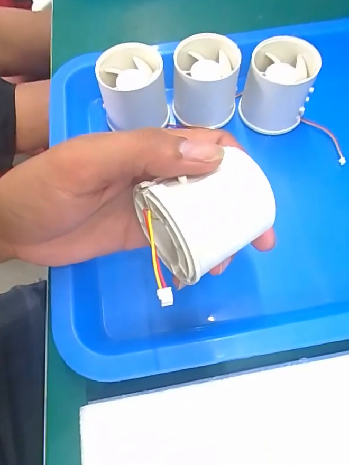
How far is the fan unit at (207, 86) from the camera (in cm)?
28.0
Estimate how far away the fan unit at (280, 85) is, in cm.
27.2
